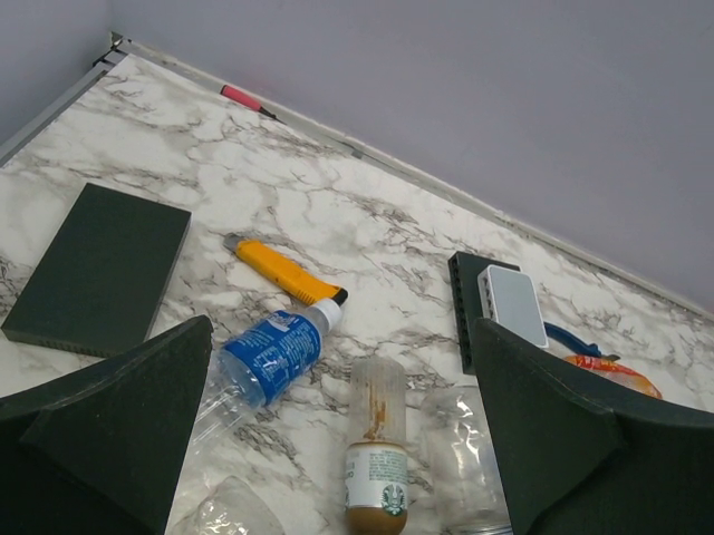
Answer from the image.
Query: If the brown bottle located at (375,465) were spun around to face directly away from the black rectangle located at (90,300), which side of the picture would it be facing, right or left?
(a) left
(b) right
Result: b
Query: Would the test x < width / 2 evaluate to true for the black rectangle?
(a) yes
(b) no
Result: a
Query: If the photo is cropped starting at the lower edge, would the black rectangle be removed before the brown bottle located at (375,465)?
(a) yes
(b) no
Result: b
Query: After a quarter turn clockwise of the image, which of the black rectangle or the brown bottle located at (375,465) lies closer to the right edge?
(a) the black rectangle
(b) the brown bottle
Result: a
